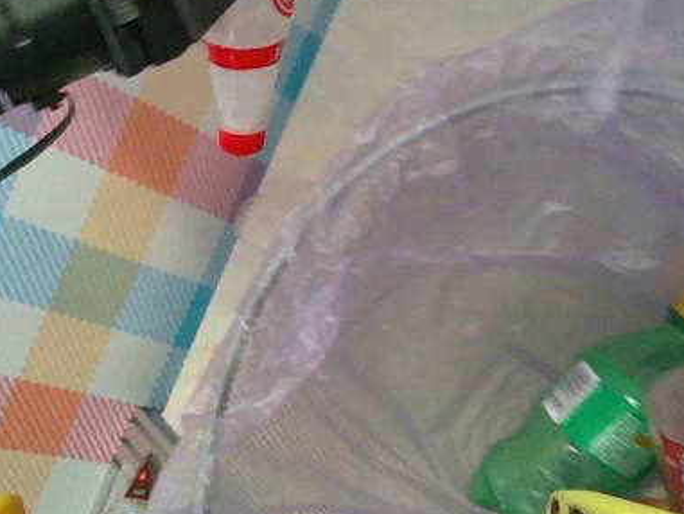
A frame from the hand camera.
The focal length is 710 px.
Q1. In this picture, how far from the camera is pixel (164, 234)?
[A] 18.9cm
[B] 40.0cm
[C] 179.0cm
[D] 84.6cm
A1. D

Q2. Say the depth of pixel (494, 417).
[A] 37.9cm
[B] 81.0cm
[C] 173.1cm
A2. A

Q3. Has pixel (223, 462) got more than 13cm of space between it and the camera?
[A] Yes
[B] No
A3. A

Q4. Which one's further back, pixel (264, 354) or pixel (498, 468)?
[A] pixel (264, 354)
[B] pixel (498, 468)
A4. B

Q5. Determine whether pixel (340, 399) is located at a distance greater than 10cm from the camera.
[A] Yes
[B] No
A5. A

